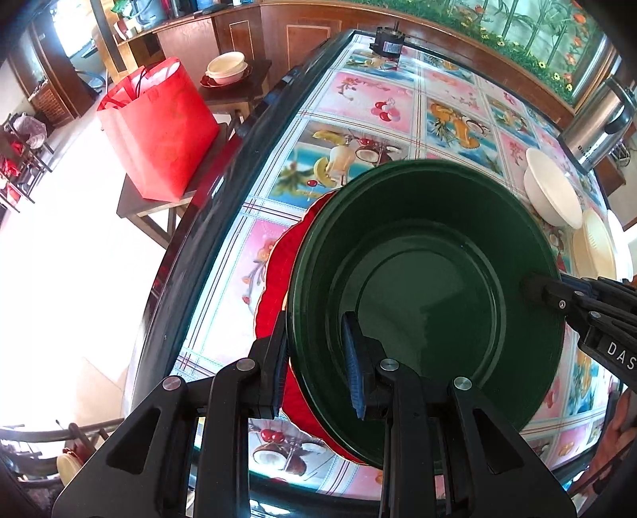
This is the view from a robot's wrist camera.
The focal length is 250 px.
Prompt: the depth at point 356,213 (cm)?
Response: 13.4 centimeters

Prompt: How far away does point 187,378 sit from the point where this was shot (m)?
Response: 0.160 meters

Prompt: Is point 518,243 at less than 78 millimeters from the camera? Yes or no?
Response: no

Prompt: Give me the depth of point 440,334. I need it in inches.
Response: 5.8 inches

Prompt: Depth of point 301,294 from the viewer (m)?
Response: 0.109 meters

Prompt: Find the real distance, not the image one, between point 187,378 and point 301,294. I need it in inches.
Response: 5.3 inches

